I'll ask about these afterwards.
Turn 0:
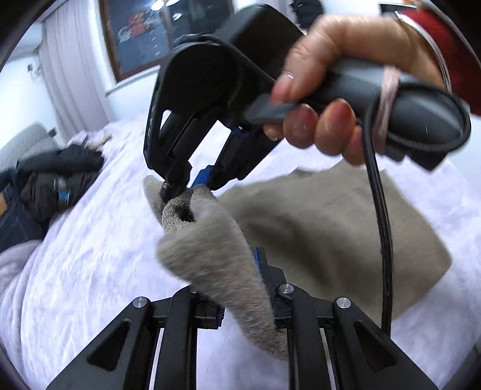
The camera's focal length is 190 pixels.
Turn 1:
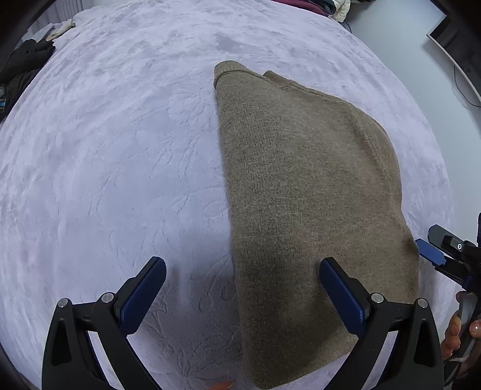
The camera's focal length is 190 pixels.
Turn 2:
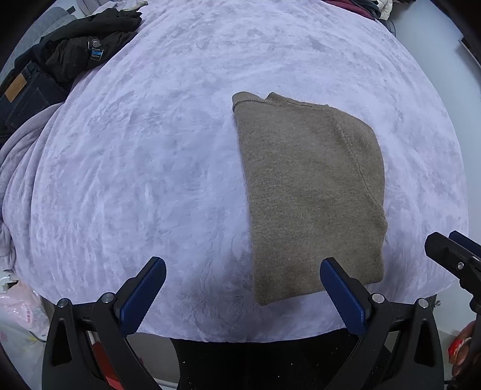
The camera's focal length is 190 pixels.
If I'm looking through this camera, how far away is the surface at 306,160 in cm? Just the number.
26
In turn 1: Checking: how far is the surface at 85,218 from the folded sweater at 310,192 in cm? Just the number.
20
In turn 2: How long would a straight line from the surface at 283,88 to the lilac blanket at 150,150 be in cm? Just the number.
30
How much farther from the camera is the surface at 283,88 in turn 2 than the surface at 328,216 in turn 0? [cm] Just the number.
5
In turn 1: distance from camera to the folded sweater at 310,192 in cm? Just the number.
13
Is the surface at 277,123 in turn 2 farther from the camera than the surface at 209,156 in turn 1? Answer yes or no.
Yes
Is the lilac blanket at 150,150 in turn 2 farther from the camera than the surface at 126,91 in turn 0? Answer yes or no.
No
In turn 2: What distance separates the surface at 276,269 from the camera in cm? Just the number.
22
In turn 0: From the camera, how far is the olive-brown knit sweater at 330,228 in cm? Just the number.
26
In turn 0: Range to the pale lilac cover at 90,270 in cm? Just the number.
29
